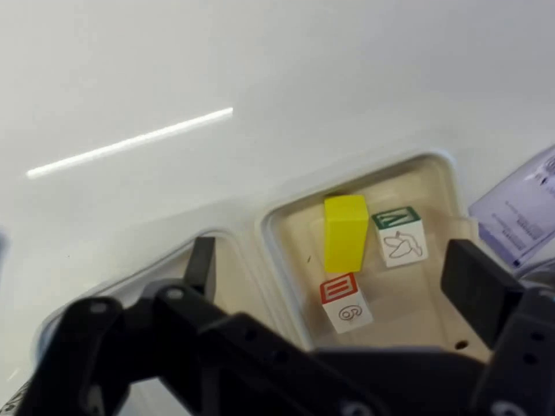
[INFO] the red-lettered block at pixel <347, 304> distance from viewpoint: 32.8 cm
[INFO] farther one between the green-lettered block at pixel <401, 240> and the take-away food container at pixel <403, 301>: the take-away food container
[INFO] depth gap the spot at <280, 324> vs the spot at <150, 23>: 5.4 cm
[INFO] the red-lettered block at pixel <347, 304> to the take-away food container at pixel <403, 301> dist: 6.4 cm
[INFO] 3D distance between the spot at <553, 51> and the green-lettered block at pixel <401, 240>: 15.8 cm
